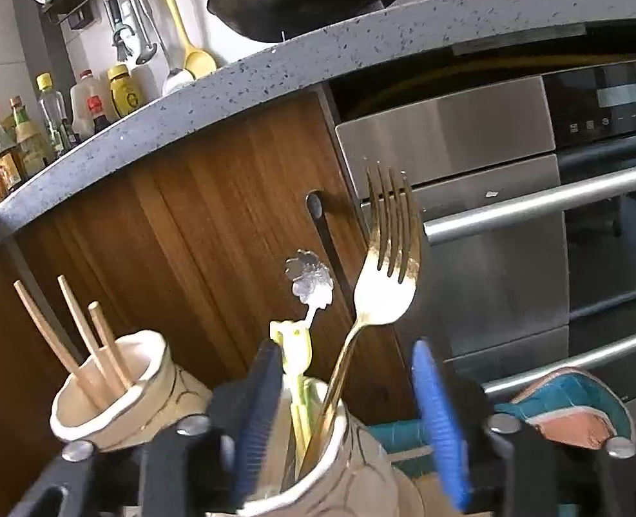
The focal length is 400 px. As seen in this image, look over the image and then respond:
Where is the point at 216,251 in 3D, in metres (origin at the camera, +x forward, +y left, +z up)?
(0.411, 0.108, 0.008)

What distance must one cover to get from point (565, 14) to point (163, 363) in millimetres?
386

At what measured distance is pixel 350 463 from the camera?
0.15 metres

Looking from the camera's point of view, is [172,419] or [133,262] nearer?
[172,419]

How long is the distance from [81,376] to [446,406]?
0.21 meters

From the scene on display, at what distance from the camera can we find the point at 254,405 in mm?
87

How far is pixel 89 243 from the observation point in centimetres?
42.9

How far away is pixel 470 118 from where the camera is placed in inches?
12.60

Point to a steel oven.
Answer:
[575, 217]

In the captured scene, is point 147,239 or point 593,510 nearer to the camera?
point 593,510

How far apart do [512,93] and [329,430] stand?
31.5 cm

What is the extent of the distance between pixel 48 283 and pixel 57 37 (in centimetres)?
80.6

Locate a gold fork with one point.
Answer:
[383,270]

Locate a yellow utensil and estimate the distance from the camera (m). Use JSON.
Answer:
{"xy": [296, 380], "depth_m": 0.179}

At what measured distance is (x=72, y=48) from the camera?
841 millimetres

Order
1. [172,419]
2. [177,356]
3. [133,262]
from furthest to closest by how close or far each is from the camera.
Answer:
[177,356] → [133,262] → [172,419]

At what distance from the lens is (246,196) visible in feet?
1.25

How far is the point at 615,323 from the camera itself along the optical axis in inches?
15.56

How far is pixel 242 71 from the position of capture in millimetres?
301

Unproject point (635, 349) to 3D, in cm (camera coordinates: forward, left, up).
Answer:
(35.2, -37.6, -11.2)
